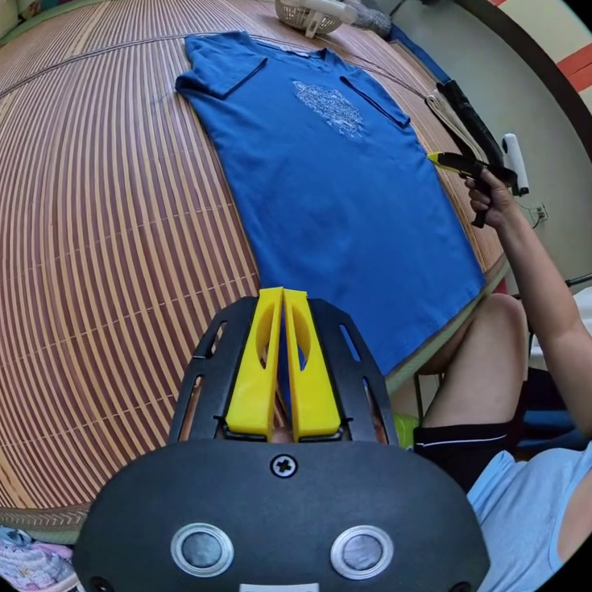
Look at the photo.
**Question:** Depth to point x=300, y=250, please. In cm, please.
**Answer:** 37.4 cm

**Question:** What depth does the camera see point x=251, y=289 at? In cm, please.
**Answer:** 32.8 cm

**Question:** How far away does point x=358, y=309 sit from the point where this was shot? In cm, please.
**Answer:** 41.7 cm

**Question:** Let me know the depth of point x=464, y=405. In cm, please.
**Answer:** 70.1 cm

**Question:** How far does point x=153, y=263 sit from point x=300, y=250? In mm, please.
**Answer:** 231 mm

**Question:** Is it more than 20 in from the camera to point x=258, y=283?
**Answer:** nope

